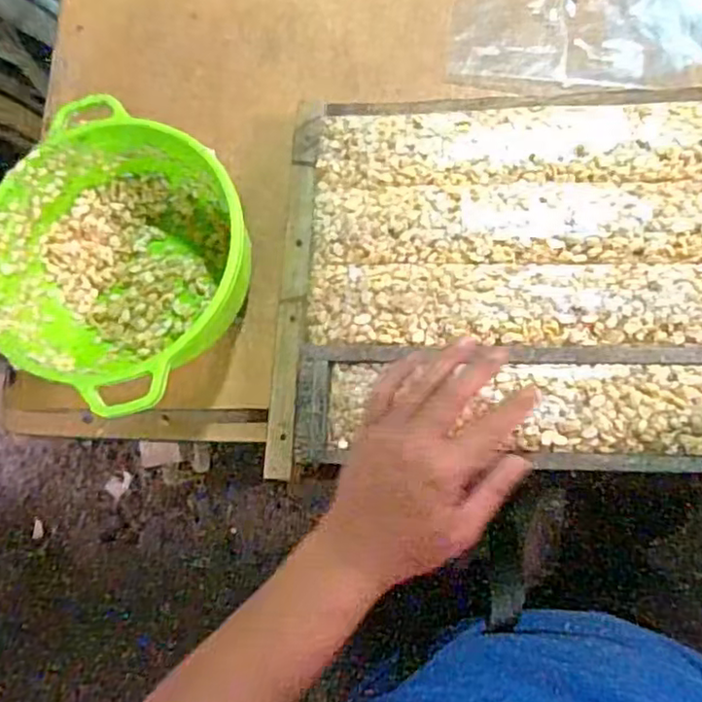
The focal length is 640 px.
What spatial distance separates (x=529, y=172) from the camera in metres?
0.485

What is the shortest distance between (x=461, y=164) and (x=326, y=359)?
187 millimetres

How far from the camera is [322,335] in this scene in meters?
0.504

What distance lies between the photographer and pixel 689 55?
529 mm

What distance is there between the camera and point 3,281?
0.551m

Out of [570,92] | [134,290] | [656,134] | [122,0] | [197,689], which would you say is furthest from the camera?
[122,0]

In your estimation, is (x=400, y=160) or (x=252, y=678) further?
(x=400, y=160)

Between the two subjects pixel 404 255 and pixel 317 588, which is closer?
pixel 317 588

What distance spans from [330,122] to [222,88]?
0.157m

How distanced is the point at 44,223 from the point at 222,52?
0.776 ft

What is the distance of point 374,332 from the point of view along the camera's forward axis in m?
0.494

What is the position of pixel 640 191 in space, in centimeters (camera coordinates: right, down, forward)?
(22.2, -12.3, 46.4)

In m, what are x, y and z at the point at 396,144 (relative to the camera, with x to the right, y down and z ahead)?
(0.038, -0.169, 0.512)

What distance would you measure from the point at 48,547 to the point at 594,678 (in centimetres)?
151.3

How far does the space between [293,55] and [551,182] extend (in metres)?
0.306

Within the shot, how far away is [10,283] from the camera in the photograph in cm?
55.6

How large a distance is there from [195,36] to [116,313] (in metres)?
0.291

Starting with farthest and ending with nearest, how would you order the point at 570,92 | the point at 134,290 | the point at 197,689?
1. the point at 134,290
2. the point at 570,92
3. the point at 197,689

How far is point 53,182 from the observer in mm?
563

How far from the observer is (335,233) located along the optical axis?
20.20 inches

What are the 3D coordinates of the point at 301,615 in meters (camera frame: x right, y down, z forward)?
(-0.027, 0.155, 0.402)

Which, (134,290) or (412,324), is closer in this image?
(412,324)

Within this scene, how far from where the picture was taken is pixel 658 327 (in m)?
0.448
